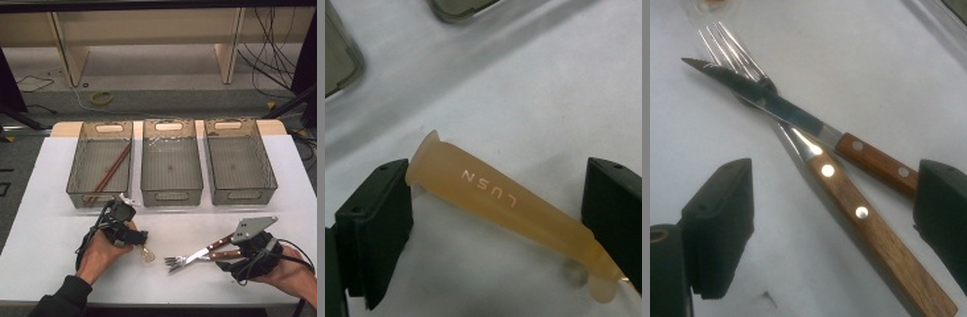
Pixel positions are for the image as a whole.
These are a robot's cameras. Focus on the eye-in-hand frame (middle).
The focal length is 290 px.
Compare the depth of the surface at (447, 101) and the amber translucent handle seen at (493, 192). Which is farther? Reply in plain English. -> The surface at (447, 101) is further away.
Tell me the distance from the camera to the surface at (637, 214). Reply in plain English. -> Depth: 6.9 cm.
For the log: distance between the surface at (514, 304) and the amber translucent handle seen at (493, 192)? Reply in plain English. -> 4.2 cm
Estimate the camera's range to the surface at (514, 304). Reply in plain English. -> 9.9 cm, roughly.
